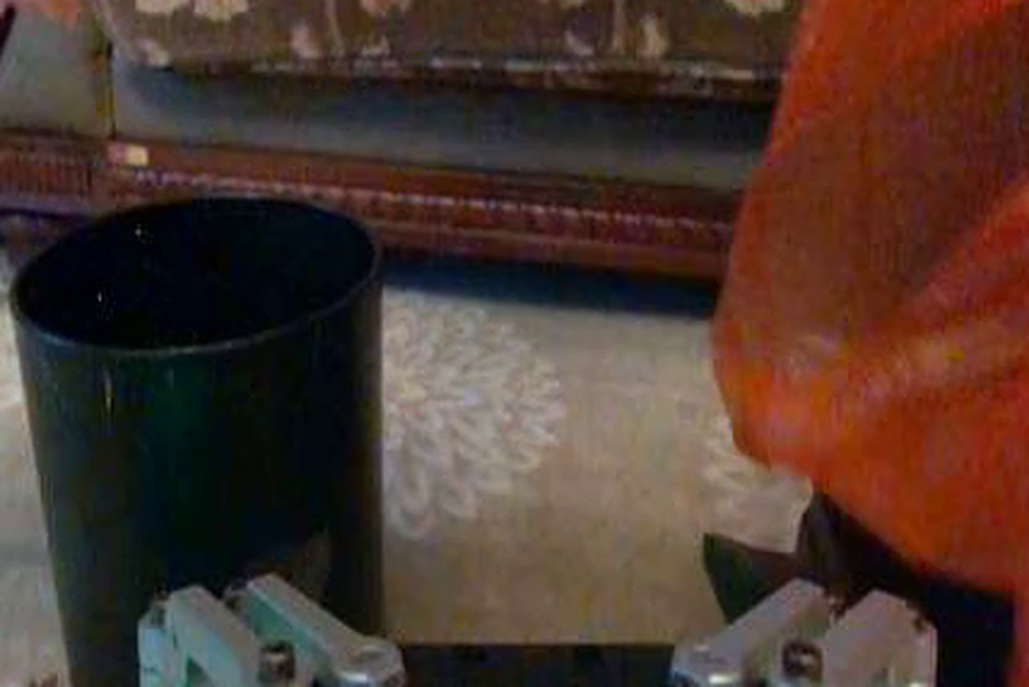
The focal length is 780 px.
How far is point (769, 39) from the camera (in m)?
0.831
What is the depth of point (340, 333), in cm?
44.7
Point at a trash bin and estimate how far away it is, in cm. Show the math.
Position in the image: (261, 360)
Opposite edges: (50, 545), (379, 500)
Apparent size = √((379 - 50)² + (545 - 500)²) = 332 px
Actual size ≈ 19.2 cm
Depth = focal length · actual size / apparent size = 780 · 19.2 / 332 = 45.1 cm
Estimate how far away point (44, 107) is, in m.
1.048
